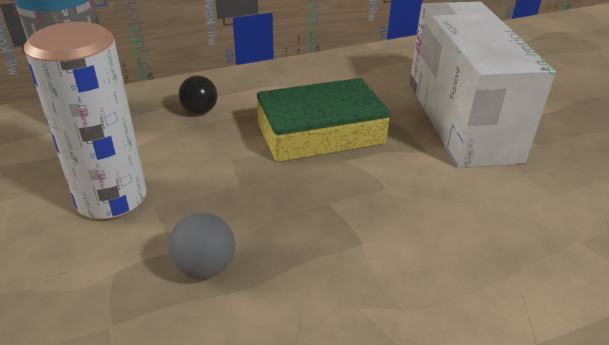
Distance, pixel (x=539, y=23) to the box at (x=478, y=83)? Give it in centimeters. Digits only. 38.6
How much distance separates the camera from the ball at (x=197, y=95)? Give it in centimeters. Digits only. 48.8
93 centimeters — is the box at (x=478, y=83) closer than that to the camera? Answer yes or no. yes
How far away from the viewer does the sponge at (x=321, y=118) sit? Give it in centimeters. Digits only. 44.6
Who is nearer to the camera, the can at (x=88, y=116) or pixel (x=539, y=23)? can at (x=88, y=116)
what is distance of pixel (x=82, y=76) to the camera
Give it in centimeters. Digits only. 32.1
